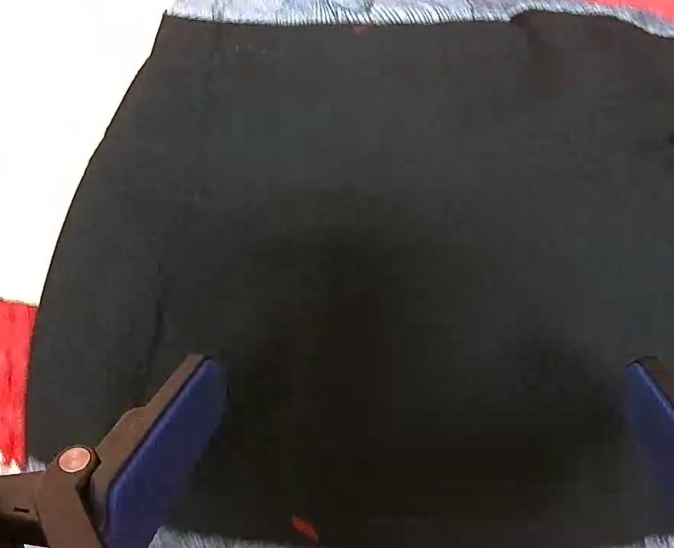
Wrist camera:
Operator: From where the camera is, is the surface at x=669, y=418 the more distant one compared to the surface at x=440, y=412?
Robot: no
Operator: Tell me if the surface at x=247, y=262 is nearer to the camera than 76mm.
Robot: no
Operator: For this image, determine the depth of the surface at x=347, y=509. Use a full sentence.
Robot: The camera's distance to the surface at x=347, y=509 comes out to 135mm.
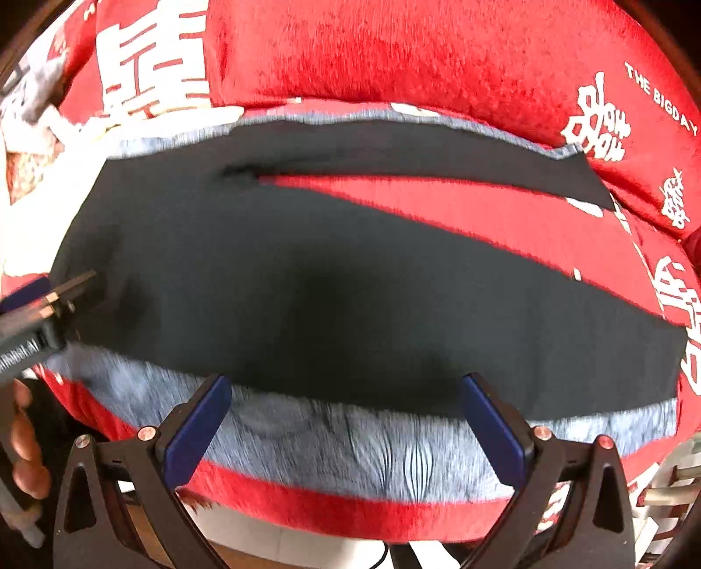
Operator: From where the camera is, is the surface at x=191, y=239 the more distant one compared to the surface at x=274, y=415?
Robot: yes
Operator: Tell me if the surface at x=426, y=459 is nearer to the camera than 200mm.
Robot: yes
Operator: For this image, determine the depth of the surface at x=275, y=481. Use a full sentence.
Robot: The camera's distance to the surface at x=275, y=481 comes out to 122mm.
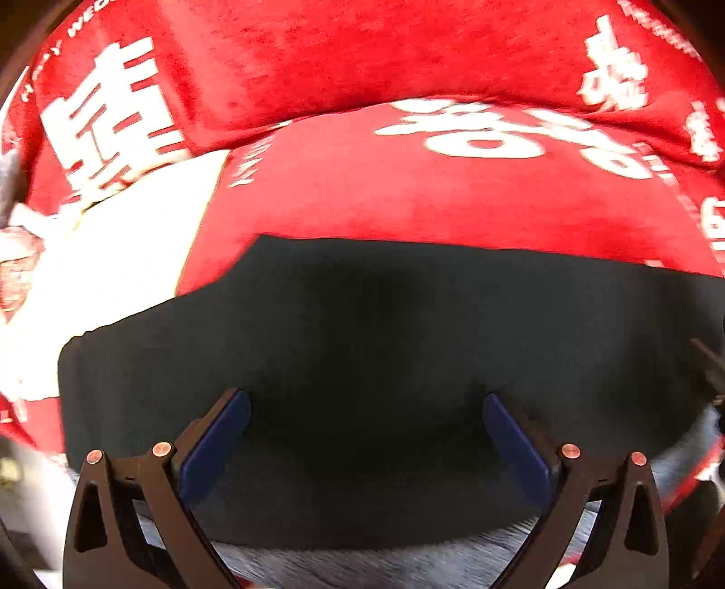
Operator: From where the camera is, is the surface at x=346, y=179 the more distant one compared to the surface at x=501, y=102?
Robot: no
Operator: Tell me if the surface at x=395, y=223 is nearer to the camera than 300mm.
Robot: yes
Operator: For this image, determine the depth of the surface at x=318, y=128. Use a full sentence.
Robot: The camera's distance to the surface at x=318, y=128 comes out to 269mm.
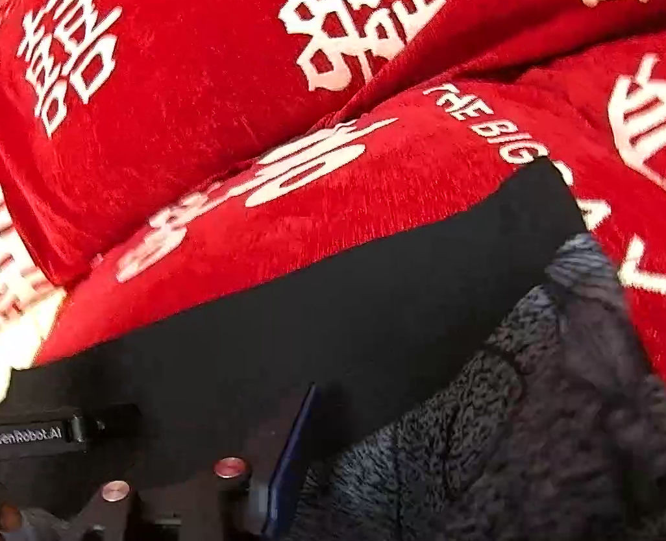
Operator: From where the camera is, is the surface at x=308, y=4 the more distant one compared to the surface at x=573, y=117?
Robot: yes
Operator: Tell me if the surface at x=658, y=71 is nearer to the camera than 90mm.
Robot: no
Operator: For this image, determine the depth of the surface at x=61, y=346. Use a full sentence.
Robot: The camera's distance to the surface at x=61, y=346 comes out to 383mm.
